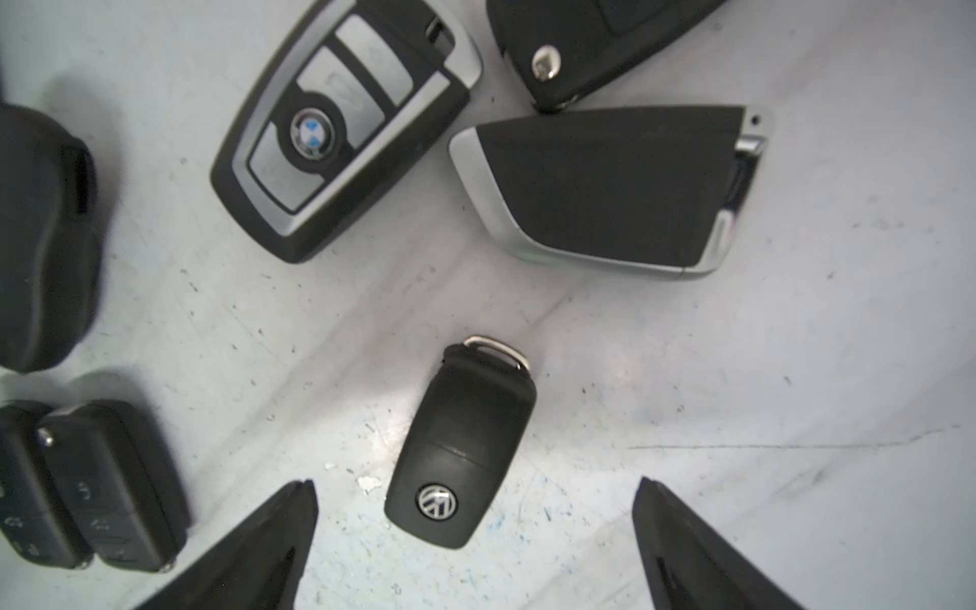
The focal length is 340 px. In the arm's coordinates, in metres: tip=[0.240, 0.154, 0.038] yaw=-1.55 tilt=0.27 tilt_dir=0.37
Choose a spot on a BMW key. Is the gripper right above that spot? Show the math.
BMW key: at (343, 132)
Spot straight below the gripper: (480, 474)
Error right in the picture ≈ -0.034 m
Error up in the picture ≈ 0.091 m
Picture right, in the arm's axes = (cos(yaw), sin(yaw)) = (cos(-1.55), sin(-1.55)) = (0.021, -1.000)
Picture up, in the arm's axes = (-sin(yaw), cos(yaw)) = (1.000, 0.021)
Move = error right * picture right + error up * picture up = -0.034 * (0.021, -1.000) + 0.091 * (1.000, 0.021) = (0.090, 0.036) m
New position = tip + move = (0.240, 0.154) + (0.090, 0.036) = (0.330, 0.190) m
Length of the move = sqrt(0.090^2 + 0.036^2) = 0.097 m
Lined up (within 0.02 m)? 0.097 >= 0.02, so no
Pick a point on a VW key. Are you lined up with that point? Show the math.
VW key: at (464, 449)
Spot straight below the gripper: (480, 474)
Error right in the picture ≈ -0.005 m
Error up in the picture ≈ 0.008 m
Picture right, in the arm's axes = (cos(yaw), sin(yaw)) = (cos(-1.55), sin(-1.55)) = (0.021, -1.000)
Picture up, in the arm's axes = (-sin(yaw), cos(yaw)) = (1.000, 0.021)
Move = error right * picture right + error up * picture up = -0.005 * (0.021, -1.000) + 0.008 * (1.000, 0.021) = (0.008, 0.005) m
New position = tip + move = (0.240, 0.154) + (0.008, 0.005) = (0.248, 0.159) m
Length of the move = sqrt(0.008^2 + 0.005^2) = 0.009 m
Lined up (within 0.02 m)? 0.009 < 0.02, so yes
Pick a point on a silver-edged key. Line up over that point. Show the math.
Silver-edged key: at (608, 190)
Spot straight below the gripper: (480, 474)
Error right in the picture ≈ 0.033 m
Error up in the picture ≈ 0.078 m
Picture right, in the arm's axes = (cos(yaw), sin(yaw)) = (cos(-1.55), sin(-1.55)) = (0.021, -1.000)
Picture up, in the arm's axes = (-sin(yaw), cos(yaw)) = (1.000, 0.021)
Move = error right * picture right + error up * picture up = 0.033 * (0.021, -1.000) + 0.078 * (1.000, 0.021) = (0.079, -0.031) m
New position = tip + move = (0.240, 0.154) + (0.079, -0.031) = (0.319, 0.123) m
Length of the move = sqrt(0.079^2 + (-0.031)^2) = 0.085 m
Lined up to begin with (within 0.02 m)? 0.085 >= 0.02, so no
